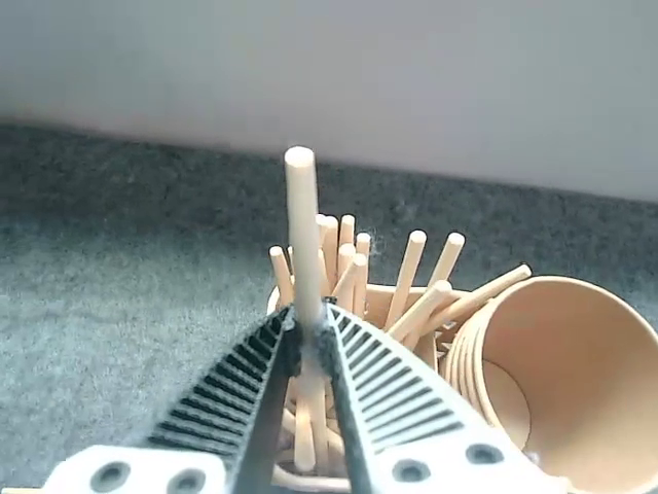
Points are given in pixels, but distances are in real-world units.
How far is the point at x=96, y=318 from the point at x=106, y=259? 4.4 cm.
How much more remote from the camera is the point at x=520, y=220 than the point at x=134, y=316? 10.8 cm.
Give the depth of the point at x=106, y=259 relative to the camera. 33.1 cm.
